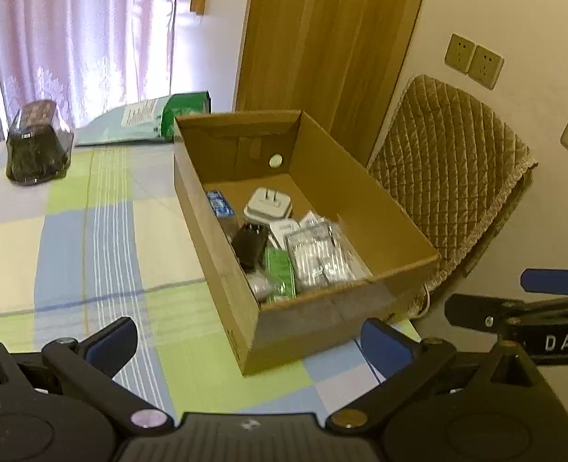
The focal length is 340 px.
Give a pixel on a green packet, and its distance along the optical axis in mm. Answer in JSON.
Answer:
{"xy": [279, 273], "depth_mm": 375}

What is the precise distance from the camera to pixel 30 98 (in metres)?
1.12

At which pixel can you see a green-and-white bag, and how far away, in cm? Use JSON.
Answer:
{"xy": [161, 116], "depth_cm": 59.7}

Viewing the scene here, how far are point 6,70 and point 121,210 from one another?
1.24 metres

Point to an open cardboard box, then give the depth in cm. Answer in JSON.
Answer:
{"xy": [353, 200], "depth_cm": 46.4}

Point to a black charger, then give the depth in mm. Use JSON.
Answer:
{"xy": [250, 244], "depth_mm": 414}

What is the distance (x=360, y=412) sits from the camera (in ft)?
0.21

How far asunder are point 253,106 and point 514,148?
2.020ft

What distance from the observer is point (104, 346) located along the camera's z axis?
0.331 ft

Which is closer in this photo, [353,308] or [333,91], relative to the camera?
[353,308]

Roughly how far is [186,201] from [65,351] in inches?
15.13

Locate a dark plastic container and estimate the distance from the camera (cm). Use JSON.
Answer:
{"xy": [38, 146], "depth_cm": 45.1}

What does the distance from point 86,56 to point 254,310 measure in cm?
146.1

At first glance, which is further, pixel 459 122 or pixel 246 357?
pixel 459 122

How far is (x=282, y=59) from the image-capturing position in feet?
2.41

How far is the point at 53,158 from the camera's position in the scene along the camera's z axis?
18.94 inches

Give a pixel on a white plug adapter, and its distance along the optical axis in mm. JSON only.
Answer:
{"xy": [268, 205], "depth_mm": 498}

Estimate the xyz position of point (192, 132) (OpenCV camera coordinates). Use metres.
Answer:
(-0.133, -0.145, 0.475)

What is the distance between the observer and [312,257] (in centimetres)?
38.9

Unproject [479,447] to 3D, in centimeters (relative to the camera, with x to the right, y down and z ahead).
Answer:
(3.8, 3.9, 4.7)

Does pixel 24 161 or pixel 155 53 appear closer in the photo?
pixel 24 161

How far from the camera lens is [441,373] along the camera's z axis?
79 millimetres

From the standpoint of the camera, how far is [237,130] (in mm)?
507
